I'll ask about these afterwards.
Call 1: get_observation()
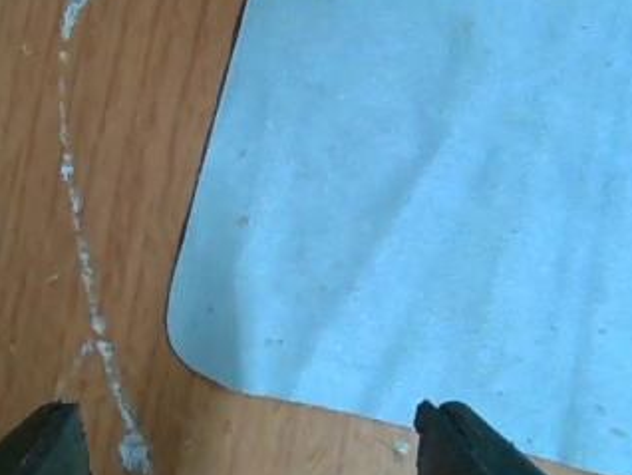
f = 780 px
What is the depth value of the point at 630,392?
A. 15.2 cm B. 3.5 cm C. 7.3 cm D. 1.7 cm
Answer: A
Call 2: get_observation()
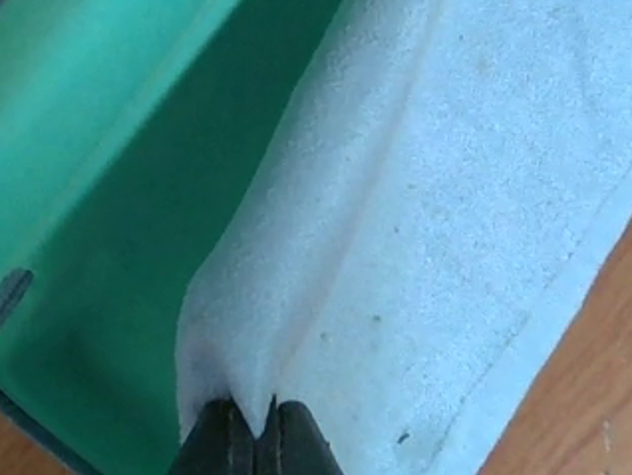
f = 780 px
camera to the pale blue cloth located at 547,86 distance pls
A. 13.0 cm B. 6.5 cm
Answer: A
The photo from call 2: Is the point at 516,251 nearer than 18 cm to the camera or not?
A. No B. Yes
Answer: B
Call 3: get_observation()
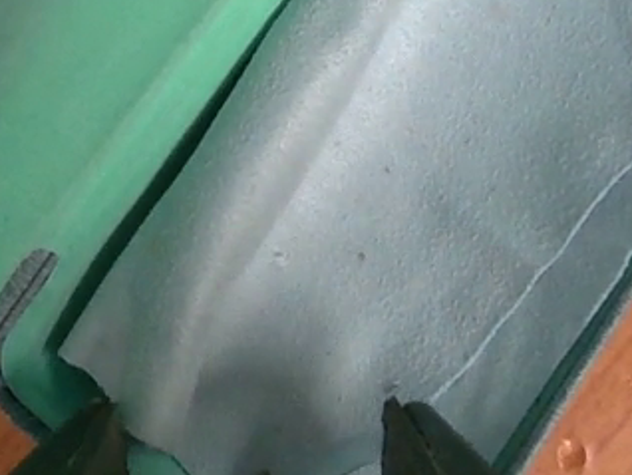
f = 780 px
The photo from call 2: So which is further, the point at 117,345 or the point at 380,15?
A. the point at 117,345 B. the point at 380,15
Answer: A
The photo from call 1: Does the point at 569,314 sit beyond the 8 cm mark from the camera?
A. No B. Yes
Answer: B
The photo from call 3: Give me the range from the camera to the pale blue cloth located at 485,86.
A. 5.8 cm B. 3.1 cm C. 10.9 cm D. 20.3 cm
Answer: C
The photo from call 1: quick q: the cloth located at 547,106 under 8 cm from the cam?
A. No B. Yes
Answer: A
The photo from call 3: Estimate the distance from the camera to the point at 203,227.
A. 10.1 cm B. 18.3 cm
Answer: A
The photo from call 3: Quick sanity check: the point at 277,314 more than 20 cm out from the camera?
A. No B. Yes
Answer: A
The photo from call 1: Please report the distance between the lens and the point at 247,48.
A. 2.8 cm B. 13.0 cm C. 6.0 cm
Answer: B
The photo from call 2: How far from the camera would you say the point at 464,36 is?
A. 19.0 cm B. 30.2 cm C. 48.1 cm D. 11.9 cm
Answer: D
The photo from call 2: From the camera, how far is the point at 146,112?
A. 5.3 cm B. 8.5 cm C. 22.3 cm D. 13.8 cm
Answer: D
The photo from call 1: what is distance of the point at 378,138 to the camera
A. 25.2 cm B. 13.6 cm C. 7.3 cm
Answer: B
